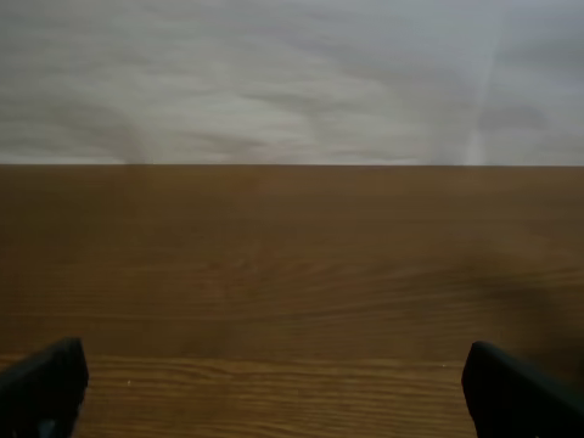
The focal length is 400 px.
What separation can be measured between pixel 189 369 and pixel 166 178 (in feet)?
1.19

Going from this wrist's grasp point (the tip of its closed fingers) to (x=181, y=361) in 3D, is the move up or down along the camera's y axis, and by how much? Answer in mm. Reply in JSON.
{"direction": "down", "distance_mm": 76}

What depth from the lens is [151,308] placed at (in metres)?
0.35

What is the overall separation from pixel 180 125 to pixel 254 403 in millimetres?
450

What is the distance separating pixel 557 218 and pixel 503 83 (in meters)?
0.21

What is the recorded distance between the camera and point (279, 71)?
563 millimetres

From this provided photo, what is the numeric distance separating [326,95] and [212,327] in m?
0.39

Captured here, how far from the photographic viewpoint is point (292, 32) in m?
0.54

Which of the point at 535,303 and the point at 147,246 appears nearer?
the point at 535,303

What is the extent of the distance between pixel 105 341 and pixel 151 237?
0.16 metres

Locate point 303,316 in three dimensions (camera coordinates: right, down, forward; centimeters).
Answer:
(1.0, 8.6, 34.9)

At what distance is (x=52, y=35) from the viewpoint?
52.8 centimetres

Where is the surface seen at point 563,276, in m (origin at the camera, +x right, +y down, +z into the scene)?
(0.266, 0.057, 0.400)

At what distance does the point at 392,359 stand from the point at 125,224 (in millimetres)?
344

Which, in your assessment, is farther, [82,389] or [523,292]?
[523,292]

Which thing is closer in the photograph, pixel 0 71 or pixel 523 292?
pixel 523 292

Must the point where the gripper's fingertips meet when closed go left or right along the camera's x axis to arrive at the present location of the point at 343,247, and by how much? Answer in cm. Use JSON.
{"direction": "right", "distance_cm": 6.2}

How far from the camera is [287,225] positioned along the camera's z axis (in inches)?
18.91

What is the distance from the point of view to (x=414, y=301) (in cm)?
36.9

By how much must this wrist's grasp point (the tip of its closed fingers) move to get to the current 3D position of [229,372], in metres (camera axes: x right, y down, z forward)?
(-0.043, 0.081, 0.200)

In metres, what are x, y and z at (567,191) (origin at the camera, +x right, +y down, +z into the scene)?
(0.380, -0.038, 0.563)

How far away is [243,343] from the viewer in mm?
321

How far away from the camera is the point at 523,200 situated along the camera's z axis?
1.775 ft

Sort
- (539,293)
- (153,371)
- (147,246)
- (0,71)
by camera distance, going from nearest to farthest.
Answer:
1. (153,371)
2. (539,293)
3. (147,246)
4. (0,71)

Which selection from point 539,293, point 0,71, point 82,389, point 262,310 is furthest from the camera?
point 0,71

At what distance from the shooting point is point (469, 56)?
55.6 cm

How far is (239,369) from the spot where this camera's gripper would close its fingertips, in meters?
0.22
